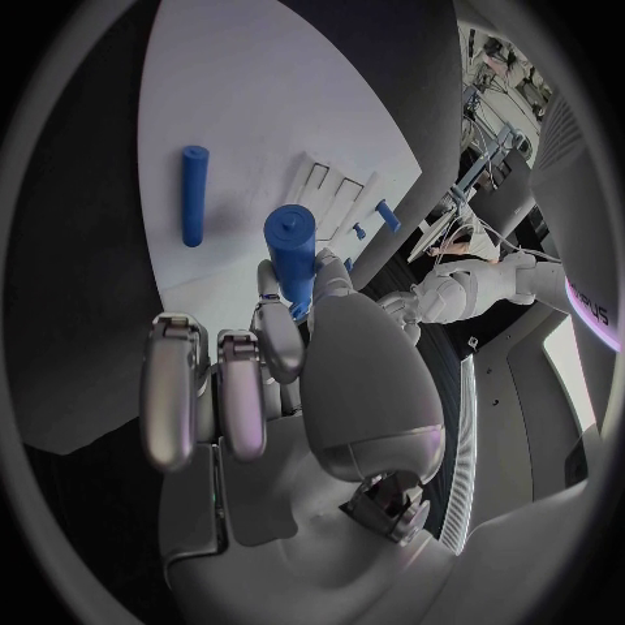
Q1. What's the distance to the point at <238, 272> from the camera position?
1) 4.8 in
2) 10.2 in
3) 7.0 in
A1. 3

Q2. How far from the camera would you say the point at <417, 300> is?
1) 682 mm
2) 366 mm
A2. 2

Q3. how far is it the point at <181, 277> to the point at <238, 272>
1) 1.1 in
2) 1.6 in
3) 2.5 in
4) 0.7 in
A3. 3

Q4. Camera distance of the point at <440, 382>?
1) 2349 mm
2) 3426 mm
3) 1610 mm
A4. 3

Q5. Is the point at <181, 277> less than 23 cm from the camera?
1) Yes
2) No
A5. 1

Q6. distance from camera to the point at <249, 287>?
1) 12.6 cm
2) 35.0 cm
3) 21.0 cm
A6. 3

